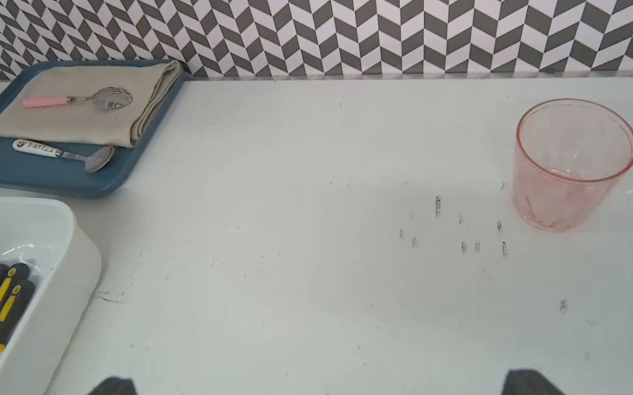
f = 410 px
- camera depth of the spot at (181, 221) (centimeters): 41
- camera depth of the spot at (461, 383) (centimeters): 30
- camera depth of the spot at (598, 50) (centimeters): 43
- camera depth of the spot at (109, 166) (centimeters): 46
